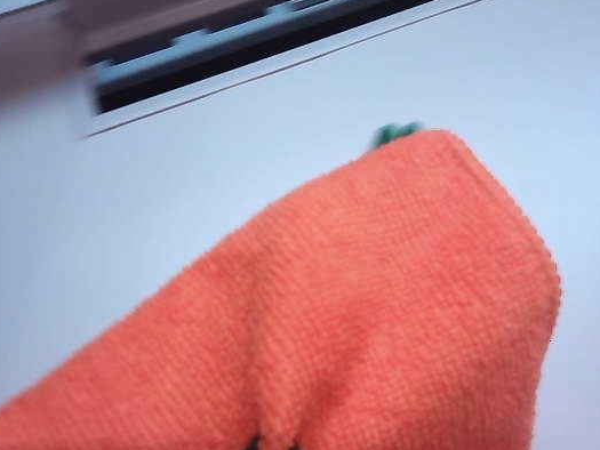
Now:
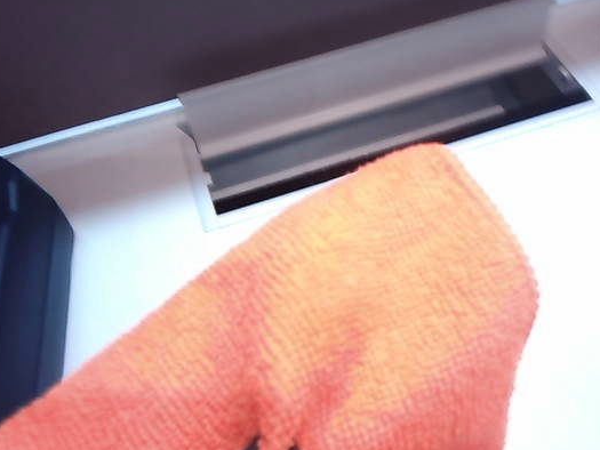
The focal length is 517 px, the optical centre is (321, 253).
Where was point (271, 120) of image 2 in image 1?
out of view
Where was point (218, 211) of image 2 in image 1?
[104, 109]
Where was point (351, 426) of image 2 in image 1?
moved
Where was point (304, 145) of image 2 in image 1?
[225, 27]
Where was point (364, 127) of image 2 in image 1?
[304, 1]
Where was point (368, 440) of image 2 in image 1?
moved
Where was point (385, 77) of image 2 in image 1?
out of view
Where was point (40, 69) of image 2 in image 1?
out of view
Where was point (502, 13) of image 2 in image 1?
out of view
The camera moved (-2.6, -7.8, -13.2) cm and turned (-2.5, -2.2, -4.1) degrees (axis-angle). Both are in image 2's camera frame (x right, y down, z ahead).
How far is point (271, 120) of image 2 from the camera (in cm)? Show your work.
Same point in image 1: out of view, so can't triangulate
Depth by eye: about 50.6 cm
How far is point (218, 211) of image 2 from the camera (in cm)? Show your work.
Same point in image 1: (104, 109)
Lens distortion: small
With the camera's turn undone = (104, 109) rotated by (2.5, 2.2, 4.1) degrees = (136, 72)
Disparity in y = 72 - 211 = -139 px
Pixels from centre = 72 - 253 = -181 px
Depth = (focal length * move down - pixels from centre * move ahead) / disparity = (517 * (-7.8) - (-181) * (-13.2)) / (-139) = (-4032.6 - 2389.2) / (-139) = -6421.8 / (-139) = 46.2 cm
